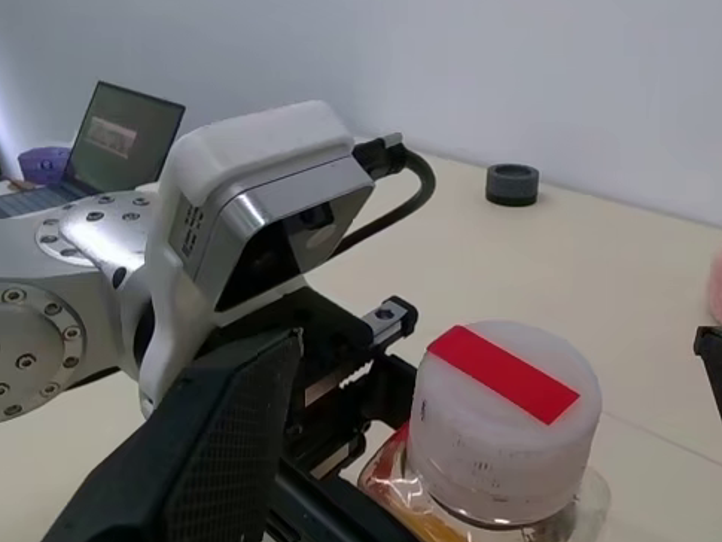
Q1. If the bottle at x=486, y=477 had to go to where the cap at x=505, y=405 is, what would the move be in the camera's left/right, up/down and forward/back directions? Measure in inches.
A1. right 0.2; up 0.6; forward 0.0

Q2. Is the cap at x=505, y=405 too wide for the jaws at an opening of 1in? Return a boolean.
A2. true

